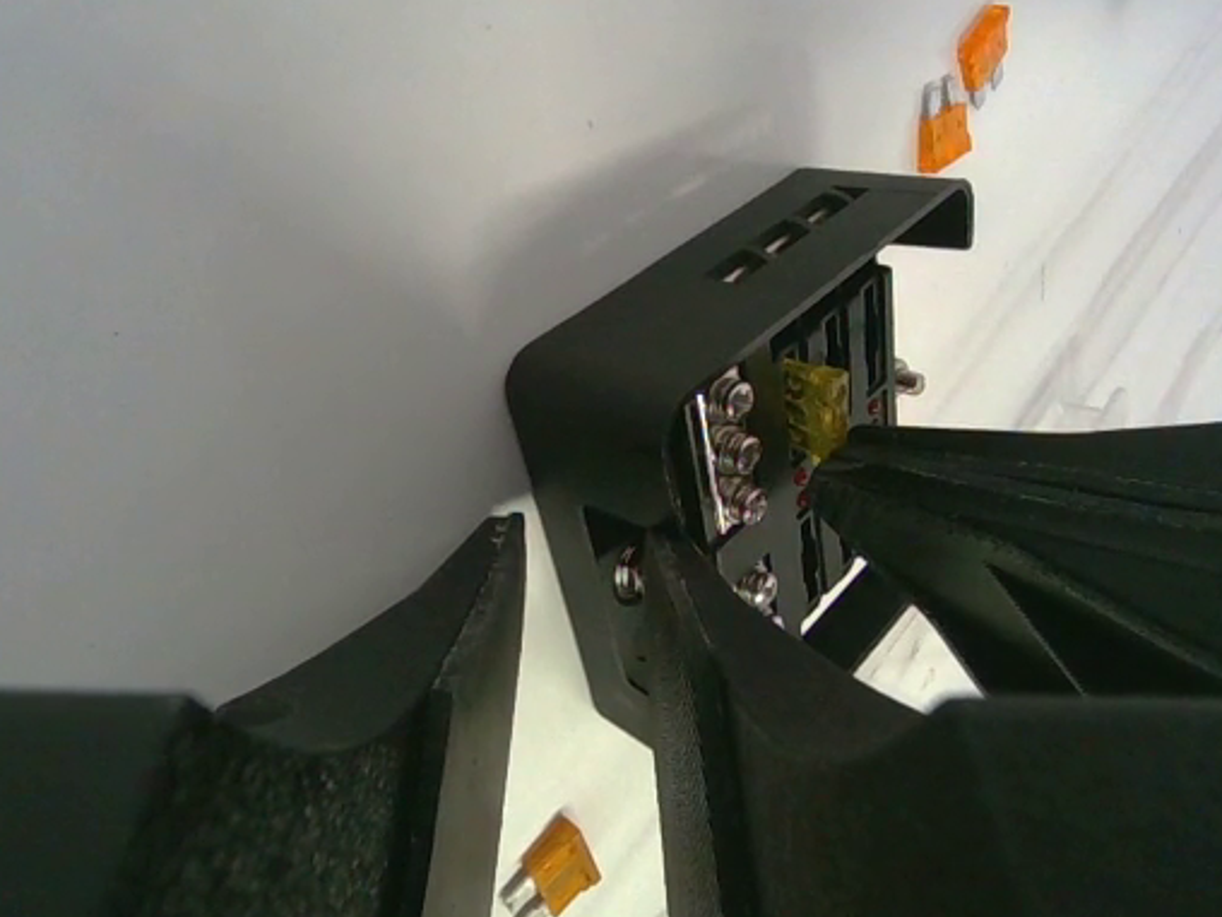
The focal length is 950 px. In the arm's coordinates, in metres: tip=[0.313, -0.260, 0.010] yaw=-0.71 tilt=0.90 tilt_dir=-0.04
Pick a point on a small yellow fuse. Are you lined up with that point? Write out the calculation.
Small yellow fuse: pixel (556, 872)
Where the gripper would land if it went straight down: (541, 526)
Gap right in the picture ≈ 0.005 m
Gap up in the picture ≈ -0.079 m
Picture right, in the arm's axes = (cos(yaw), sin(yaw)) = (cos(-0.71), sin(-0.71)) = (0.758, -0.652)
Picture up, in the arm's axes = (-sin(yaw), cos(yaw)) = (0.652, 0.758)
Move = gap right · picture right + gap up · picture up = 0.005 · (0.758, -0.652) + (-0.079) · (0.652, 0.758) = (-0.048, -0.063) m
Goal = tip + move = (0.313, -0.260) + (-0.048, -0.063) = (0.265, -0.323) m
Length of the move = √((-0.048)² + (-0.063)²) = 0.079 m
Lined up (within 0.02 m)? 0.079 ≥ 0.02, so no
